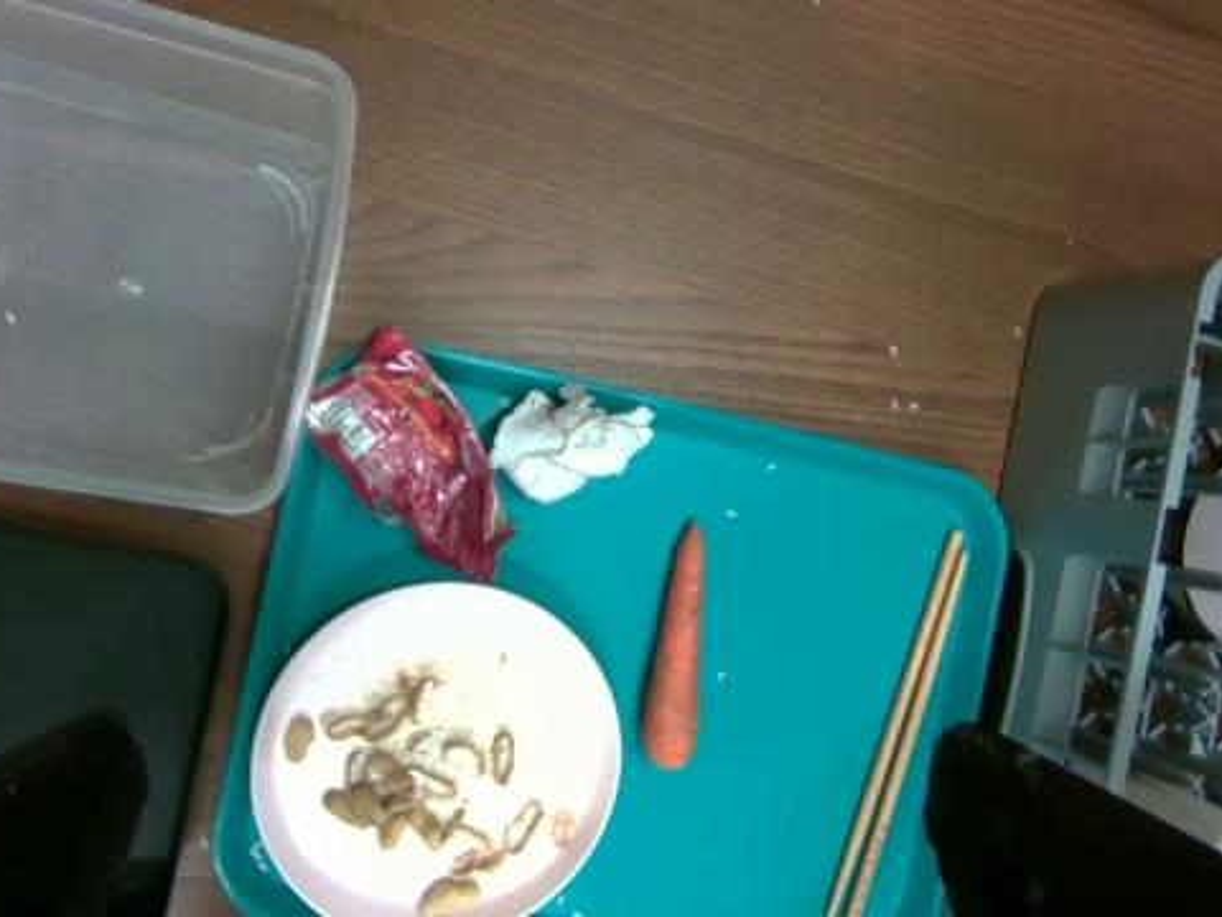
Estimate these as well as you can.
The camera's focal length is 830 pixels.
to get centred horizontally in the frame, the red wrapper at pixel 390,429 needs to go right.
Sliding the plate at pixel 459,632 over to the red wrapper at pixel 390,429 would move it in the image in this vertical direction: up.
